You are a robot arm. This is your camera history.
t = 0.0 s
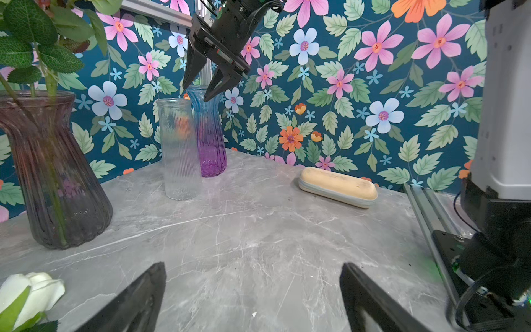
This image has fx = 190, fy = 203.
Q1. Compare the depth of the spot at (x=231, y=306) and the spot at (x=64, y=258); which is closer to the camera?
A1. spot at (x=231, y=306)

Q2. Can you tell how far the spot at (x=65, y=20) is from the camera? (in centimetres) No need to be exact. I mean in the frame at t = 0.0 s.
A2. 20

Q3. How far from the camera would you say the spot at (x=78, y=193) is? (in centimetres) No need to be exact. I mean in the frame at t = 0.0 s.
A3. 29

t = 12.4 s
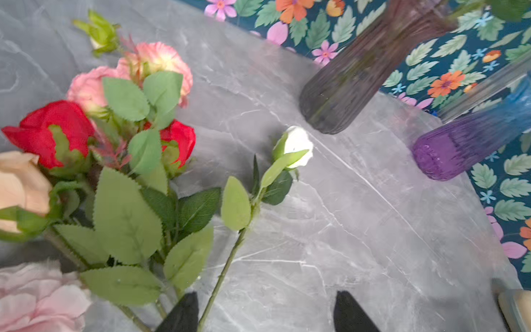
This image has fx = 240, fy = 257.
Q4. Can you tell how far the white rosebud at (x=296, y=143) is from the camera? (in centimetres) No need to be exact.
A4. 32

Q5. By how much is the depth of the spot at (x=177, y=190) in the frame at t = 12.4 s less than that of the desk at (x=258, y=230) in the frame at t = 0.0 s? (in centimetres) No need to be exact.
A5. 9

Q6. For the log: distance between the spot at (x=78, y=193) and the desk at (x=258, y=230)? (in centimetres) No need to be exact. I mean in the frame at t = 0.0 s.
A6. 30

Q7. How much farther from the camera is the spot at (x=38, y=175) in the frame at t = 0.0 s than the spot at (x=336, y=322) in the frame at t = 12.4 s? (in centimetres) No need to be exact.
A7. 17

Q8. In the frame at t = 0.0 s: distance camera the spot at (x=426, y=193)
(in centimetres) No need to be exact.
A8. 50

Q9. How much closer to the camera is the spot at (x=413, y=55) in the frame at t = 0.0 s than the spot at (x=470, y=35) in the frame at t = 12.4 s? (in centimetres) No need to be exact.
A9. 9

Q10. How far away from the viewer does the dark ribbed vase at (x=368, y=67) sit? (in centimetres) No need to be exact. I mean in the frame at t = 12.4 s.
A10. 34

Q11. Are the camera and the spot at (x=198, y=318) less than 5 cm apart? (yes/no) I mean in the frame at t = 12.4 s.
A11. no

